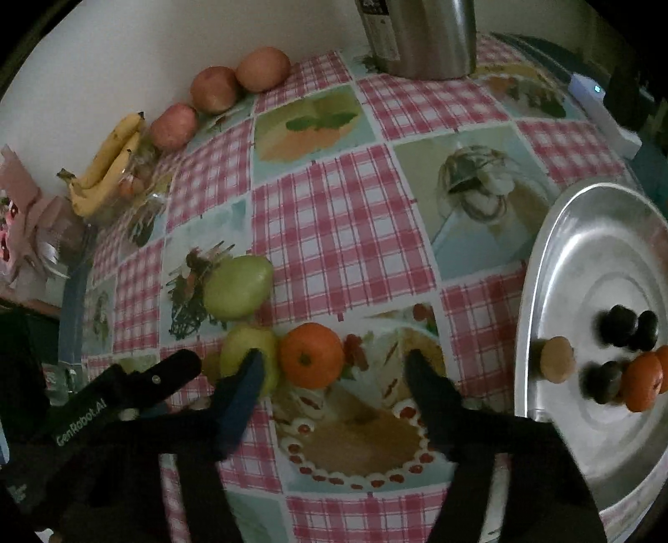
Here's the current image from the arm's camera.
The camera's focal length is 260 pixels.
please estimate depth for the orange located at (311,354)
A. 22.7 cm
B. 12.7 cm
B
please estimate depth for the surface at (235,134)
A. 10.7 cm
B. 16.3 cm
C. 24.8 cm
C
please estimate depth for the checked tablecloth located at (334,234)
A. 27.0 cm
B. 17.4 cm
B
please estimate depth for the surface at (419,151)
A. 73.0 cm
B. 17.0 cm
C. 27.6 cm
D. 44.9 cm
B
please estimate depth for the surface at (148,271)
A. 14.2 cm
B. 8.4 cm
C. 40.6 cm
D. 24.0 cm
D
